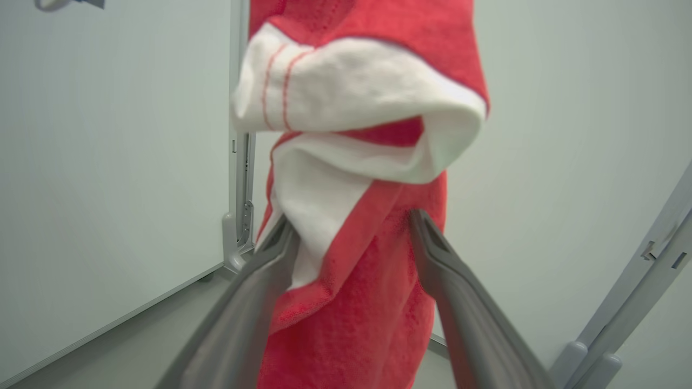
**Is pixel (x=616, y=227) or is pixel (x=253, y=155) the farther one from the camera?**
pixel (x=253, y=155)

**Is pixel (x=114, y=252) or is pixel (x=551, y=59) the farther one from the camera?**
pixel (x=114, y=252)

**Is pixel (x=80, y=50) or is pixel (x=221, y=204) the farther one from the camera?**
pixel (x=221, y=204)

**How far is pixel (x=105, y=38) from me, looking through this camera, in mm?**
418 mm

